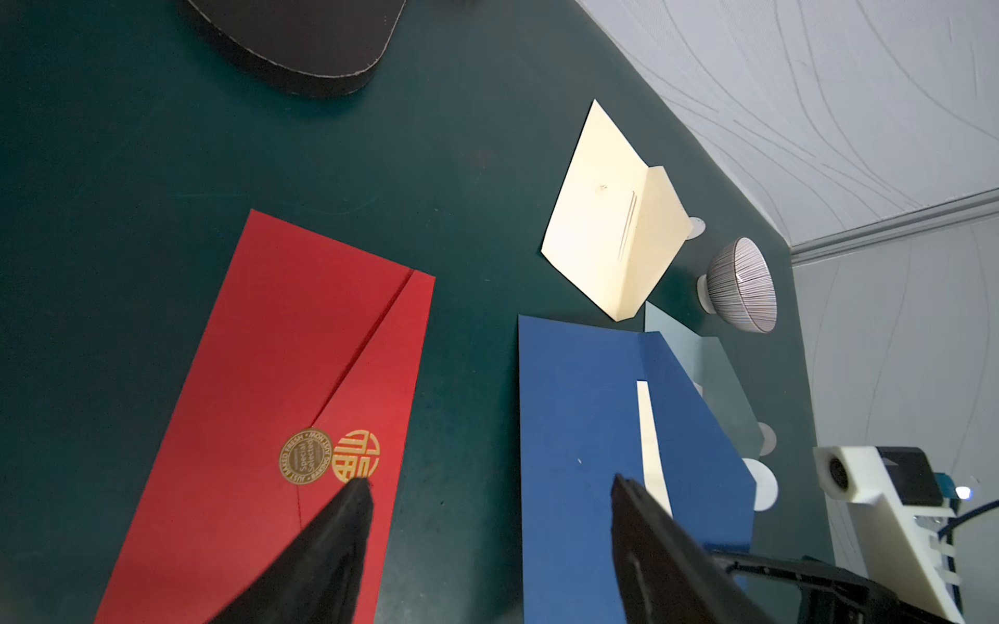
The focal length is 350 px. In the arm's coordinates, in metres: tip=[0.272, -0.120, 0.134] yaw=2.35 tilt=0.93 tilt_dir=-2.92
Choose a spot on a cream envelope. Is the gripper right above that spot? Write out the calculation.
Cream envelope: pixel (619, 226)
Going straight down, the gripper lands at: (364, 453)
Gap right in the image ≈ 0.251 m
Gap up in the image ≈ 0.200 m
Image right, in the arm's axes = (cos(yaw), sin(yaw)) = (cos(2.35), sin(2.35)) = (-0.703, 0.711)
Image up, in the arm's axes = (-sin(yaw), cos(yaw)) = (-0.711, -0.703)
Move = gap right * image right + gap up * image up = 0.251 * (-0.703, 0.711) + 0.200 * (-0.711, -0.703) = (-0.319, 0.038) m
New position = tip + move = (0.272, -0.120) + (-0.319, 0.038) = (-0.047, -0.082) m
Length of the move = sqrt((-0.319)^2 + 0.038^2) = 0.321 m
Lined up (within 0.02 m)? 0.321 >= 0.02, so no
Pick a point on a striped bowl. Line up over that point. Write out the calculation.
Striped bowl: pixel (737, 295)
Going straight down, the gripper lands at: (364, 453)
Gap right in the image ≈ 0.377 m
Gap up in the image ≈ 0.135 m
Image right, in the arm's axes = (cos(yaw), sin(yaw)) = (cos(2.35), sin(2.35)) = (-0.703, 0.711)
Image up, in the arm's axes = (-sin(yaw), cos(yaw)) = (-0.711, -0.703)
Move = gap right * image right + gap up * image up = 0.377 * (-0.703, 0.711) + 0.135 * (-0.711, -0.703) = (-0.361, 0.173) m
New position = tip + move = (0.272, -0.120) + (-0.361, 0.173) = (-0.089, 0.053) m
Length of the move = sqrt((-0.361)^2 + 0.173^2) = 0.400 m
Lined up before the move (within 0.02 m)? 0.400 >= 0.02, so no
